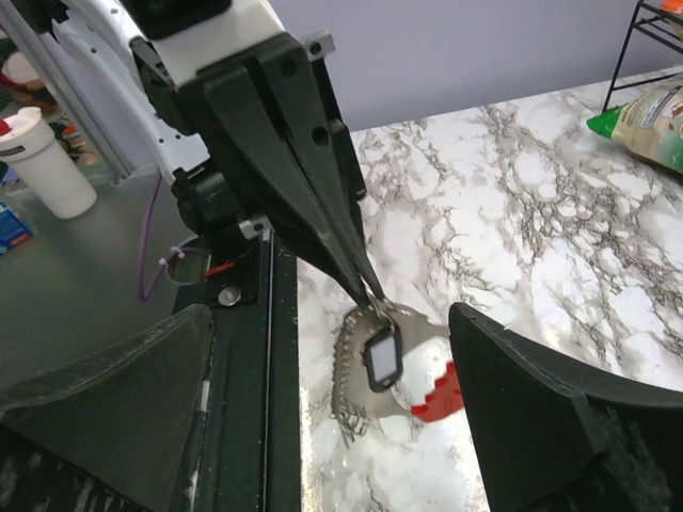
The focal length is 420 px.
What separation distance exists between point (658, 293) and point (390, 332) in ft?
1.285

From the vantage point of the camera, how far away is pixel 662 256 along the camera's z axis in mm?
467

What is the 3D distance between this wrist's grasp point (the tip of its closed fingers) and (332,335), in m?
0.332

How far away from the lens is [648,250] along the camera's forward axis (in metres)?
0.476

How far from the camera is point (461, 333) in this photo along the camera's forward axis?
0.132m

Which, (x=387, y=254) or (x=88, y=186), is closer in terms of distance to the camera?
(x=387, y=254)

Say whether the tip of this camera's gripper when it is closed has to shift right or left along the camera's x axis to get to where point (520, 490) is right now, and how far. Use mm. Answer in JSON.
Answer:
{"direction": "right", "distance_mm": 44}

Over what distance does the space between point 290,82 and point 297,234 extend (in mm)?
76

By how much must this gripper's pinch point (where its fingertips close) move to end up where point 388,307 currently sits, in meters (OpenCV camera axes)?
(0.027, 0.004, 0.049)

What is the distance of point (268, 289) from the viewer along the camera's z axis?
53.6 cm

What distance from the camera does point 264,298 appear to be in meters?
0.527

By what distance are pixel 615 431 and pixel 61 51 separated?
0.822 meters

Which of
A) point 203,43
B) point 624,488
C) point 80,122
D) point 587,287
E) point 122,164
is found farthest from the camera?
point 122,164

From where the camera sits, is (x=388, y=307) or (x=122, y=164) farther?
(x=122, y=164)

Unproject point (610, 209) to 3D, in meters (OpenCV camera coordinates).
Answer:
(0.338, -0.062, 0.526)

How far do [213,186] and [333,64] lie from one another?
354 mm

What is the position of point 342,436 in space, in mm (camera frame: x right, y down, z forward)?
(-2, 169, 396)

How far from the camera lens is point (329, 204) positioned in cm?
19.5

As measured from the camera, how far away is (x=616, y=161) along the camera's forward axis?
1.914 ft

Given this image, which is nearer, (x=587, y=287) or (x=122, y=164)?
(x=587, y=287)

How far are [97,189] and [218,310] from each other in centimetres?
43.3

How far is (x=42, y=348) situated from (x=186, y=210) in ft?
0.894

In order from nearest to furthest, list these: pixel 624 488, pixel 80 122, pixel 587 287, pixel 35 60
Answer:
pixel 624 488 → pixel 587 287 → pixel 35 60 → pixel 80 122

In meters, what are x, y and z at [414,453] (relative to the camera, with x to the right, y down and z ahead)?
(0.063, 0.176, 0.374)

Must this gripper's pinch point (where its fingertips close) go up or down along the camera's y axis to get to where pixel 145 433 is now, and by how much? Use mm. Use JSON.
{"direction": "down", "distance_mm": 23}

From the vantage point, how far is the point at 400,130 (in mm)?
730

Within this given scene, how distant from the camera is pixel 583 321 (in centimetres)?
43.1
